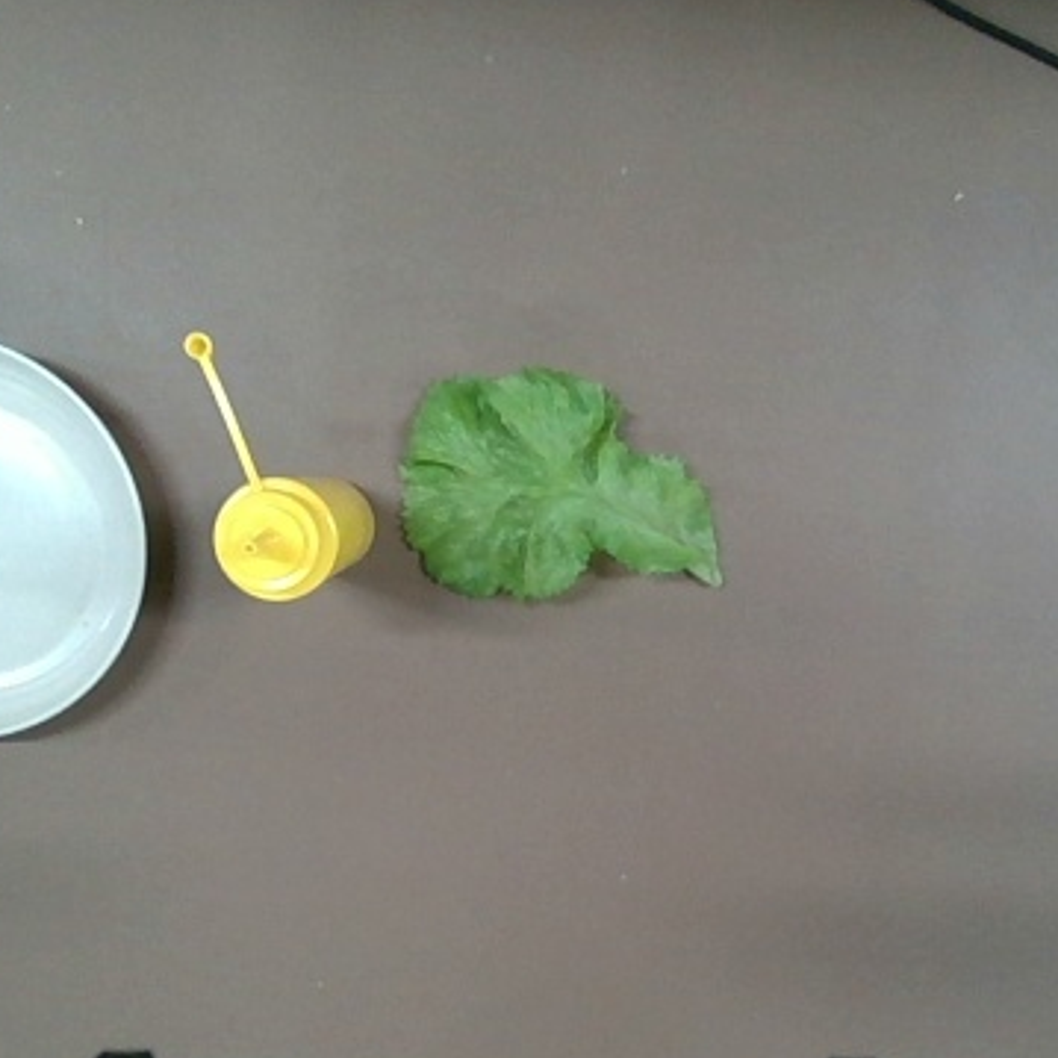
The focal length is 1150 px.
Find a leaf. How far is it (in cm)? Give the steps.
Position in the image: (526, 487)
Opposite edges: (405, 494), (687, 472)
Apparent size = √((687 − 405)² + (494 − 472)²) = 283 px
Physical size ≈ 14.2 cm
Distance from the camera = focal length × physical size / apparent size = 1150 × 14.2 / 283 = 57.7 cm
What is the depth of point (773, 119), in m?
0.56
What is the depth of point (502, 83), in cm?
54.8
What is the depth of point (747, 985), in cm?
62.2
